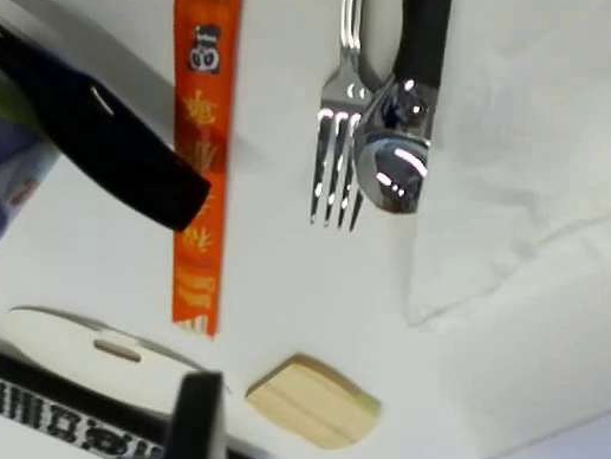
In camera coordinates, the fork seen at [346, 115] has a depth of 35 cm.
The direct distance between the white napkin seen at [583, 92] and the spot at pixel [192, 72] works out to 15 cm.
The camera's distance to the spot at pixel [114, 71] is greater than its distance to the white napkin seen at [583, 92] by 5 cm.
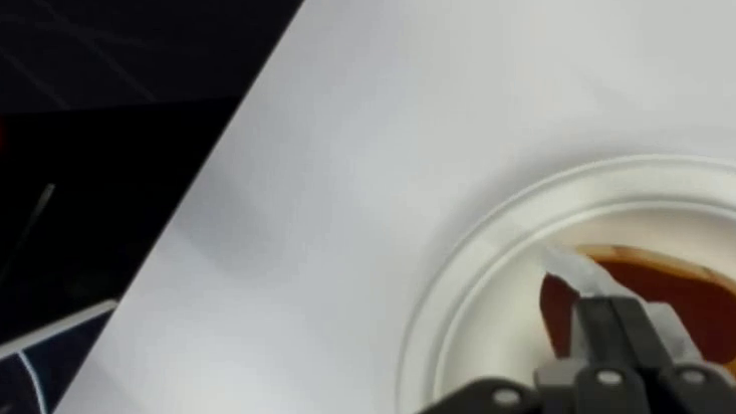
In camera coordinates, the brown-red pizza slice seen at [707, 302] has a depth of 20 cm.
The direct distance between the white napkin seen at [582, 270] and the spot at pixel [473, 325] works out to 4 cm.
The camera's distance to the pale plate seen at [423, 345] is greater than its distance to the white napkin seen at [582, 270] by 3 cm.
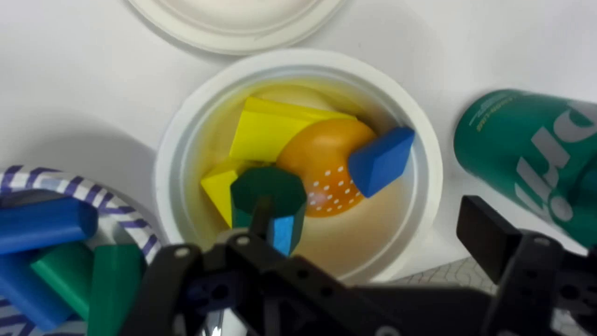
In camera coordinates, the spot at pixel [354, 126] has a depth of 19 cm.
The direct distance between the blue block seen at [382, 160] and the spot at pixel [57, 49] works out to 20 cm.
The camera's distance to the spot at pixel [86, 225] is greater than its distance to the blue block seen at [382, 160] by 4 cm.
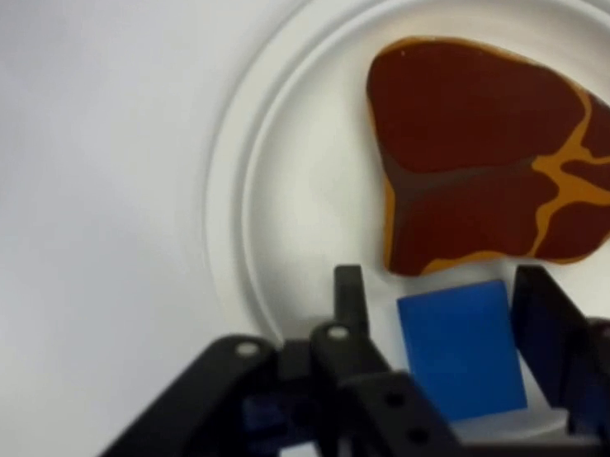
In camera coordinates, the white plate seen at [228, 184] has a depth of 19 cm.
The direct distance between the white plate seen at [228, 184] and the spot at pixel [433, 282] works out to 7 cm.
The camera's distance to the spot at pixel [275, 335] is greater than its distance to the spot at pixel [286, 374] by 7 cm.
